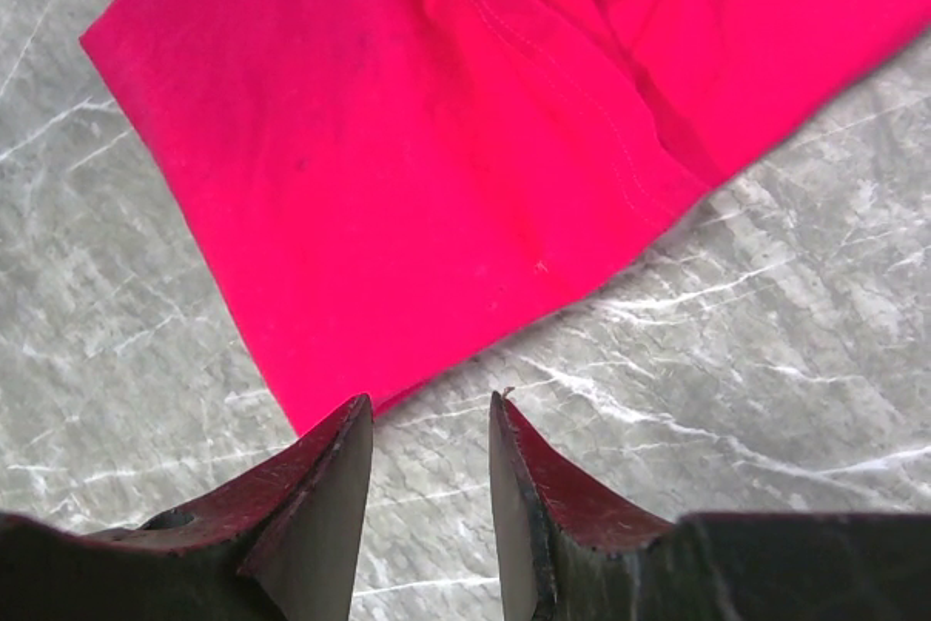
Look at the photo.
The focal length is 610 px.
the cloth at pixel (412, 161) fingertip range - 14 cm
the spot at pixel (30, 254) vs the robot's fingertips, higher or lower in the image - higher
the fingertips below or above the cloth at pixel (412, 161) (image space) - below
